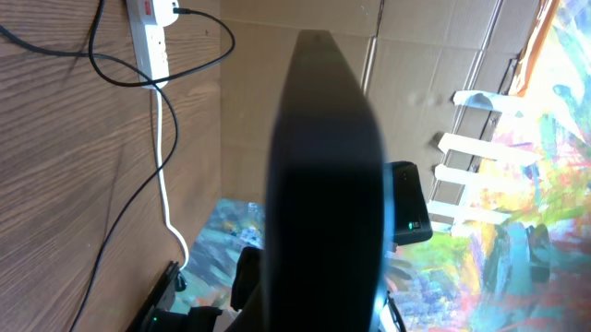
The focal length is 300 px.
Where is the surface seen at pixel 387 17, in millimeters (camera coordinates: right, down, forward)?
(250, -410, 817)

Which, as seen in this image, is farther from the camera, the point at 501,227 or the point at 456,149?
the point at 501,227

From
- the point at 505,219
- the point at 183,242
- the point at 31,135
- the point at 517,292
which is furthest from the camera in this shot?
the point at 517,292

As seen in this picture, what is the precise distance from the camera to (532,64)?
838 mm

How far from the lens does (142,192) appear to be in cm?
54.2

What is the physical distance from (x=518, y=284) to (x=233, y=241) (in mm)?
1146

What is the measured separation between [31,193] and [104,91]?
0.16 metres

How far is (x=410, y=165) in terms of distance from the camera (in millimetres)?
245

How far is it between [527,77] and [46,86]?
1.09 metres

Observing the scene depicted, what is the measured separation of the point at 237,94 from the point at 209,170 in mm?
252

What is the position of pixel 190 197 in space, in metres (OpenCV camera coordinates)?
(-0.275, 0.082, 0.784)

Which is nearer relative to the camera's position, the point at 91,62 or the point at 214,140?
the point at 91,62

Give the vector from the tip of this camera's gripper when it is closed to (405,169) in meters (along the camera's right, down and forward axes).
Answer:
(0.090, -0.031, 0.148)

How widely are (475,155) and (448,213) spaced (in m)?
0.23

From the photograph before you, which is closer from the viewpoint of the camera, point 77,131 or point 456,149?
point 77,131

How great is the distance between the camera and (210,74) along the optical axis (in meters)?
0.82

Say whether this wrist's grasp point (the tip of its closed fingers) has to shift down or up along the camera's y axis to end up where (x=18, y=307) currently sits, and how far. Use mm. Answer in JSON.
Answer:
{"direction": "down", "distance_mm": 117}

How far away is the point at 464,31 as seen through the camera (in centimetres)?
81.7

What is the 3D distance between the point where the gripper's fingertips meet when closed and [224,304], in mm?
1399

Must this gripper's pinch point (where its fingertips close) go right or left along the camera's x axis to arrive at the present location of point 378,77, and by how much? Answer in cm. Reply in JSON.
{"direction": "right", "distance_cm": 24.4}

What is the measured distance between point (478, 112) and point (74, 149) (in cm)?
100.0

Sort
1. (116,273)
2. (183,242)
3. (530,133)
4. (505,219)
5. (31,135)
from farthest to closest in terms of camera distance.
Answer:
(505,219), (530,133), (183,242), (116,273), (31,135)

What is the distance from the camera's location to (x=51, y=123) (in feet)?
1.08

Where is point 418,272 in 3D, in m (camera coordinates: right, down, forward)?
(0.490, 0.424, 1.193)

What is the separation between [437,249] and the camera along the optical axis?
3.741ft

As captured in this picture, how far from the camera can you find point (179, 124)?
0.67 metres

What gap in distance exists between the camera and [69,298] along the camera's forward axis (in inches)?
15.34
